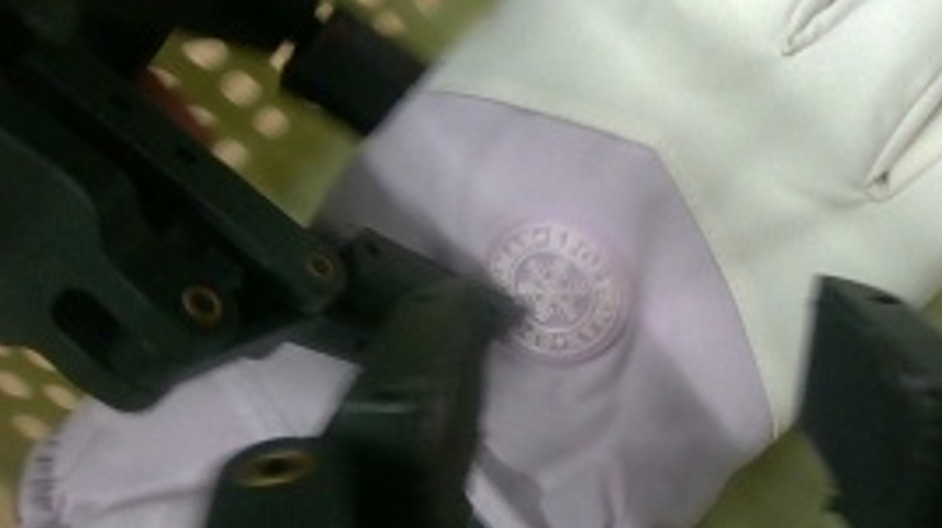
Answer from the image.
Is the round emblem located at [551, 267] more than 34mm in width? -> no
